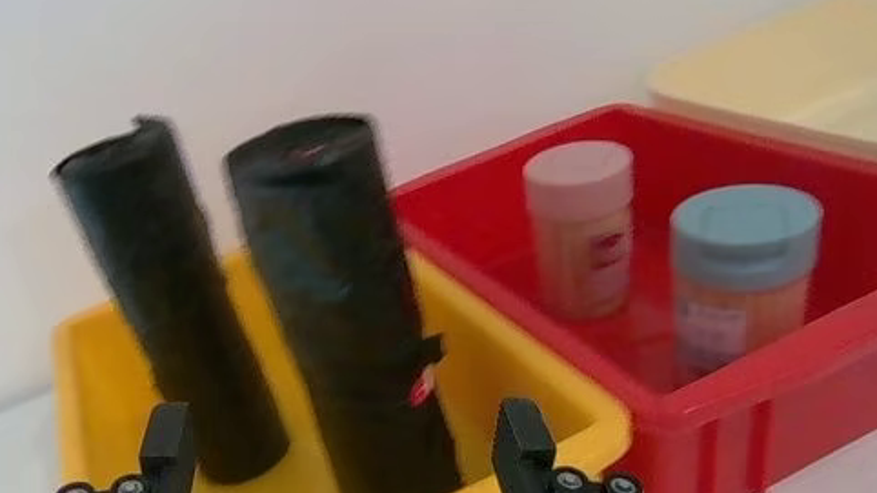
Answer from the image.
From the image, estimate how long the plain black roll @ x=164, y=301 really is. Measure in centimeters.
15.8cm
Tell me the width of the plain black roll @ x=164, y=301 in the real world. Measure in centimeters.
4.2cm
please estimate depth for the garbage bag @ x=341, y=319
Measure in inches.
8.5in
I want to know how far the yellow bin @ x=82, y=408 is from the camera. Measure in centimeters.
32.0cm
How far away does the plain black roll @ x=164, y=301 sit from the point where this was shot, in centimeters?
27.6cm
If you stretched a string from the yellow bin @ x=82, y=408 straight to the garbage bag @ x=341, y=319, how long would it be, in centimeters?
16.0cm
